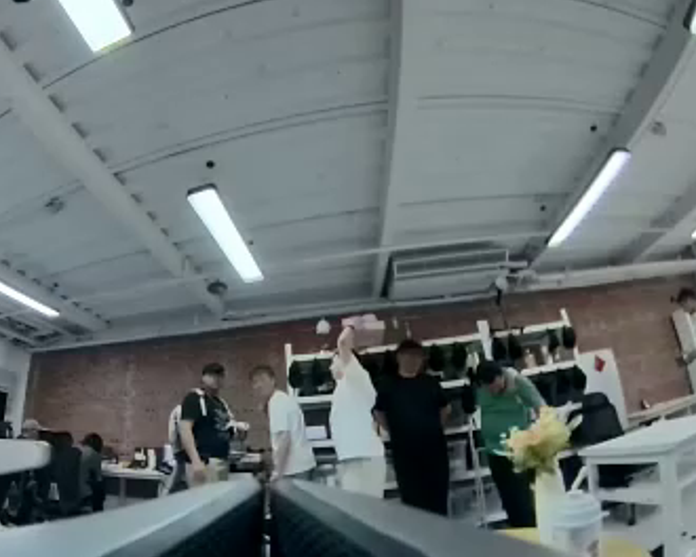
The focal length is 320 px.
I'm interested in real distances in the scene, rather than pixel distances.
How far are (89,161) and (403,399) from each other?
3017 millimetres

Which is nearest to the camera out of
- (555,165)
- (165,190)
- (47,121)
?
(47,121)

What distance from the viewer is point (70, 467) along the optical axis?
6.215ft

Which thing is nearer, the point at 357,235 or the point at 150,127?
the point at 150,127

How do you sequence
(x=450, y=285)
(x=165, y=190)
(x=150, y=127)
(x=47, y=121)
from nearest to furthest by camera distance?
(x=47, y=121) → (x=150, y=127) → (x=165, y=190) → (x=450, y=285)

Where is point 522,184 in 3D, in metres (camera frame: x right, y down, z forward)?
(1.653, -0.897, 2.946)

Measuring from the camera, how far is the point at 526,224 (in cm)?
354.6

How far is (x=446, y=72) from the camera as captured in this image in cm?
191.4

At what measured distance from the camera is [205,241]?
2915mm

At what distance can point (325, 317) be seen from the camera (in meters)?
4.003

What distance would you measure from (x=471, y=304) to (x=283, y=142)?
3.087 m

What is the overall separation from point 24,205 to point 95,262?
1031 mm

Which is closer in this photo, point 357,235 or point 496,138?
point 496,138

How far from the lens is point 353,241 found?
133.28 inches

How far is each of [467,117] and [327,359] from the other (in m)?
2.382

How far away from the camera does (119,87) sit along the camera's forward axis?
146.9 cm

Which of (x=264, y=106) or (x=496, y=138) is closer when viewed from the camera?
(x=264, y=106)

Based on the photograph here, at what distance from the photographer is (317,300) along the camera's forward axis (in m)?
4.156

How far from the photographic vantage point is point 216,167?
220.4cm

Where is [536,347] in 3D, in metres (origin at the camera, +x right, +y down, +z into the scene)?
(2.087, 0.687, 3.325)

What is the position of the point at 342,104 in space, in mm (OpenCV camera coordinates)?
(-1, -1133, 2003)

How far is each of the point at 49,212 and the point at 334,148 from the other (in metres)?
2.474

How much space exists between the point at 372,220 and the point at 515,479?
8.127 ft
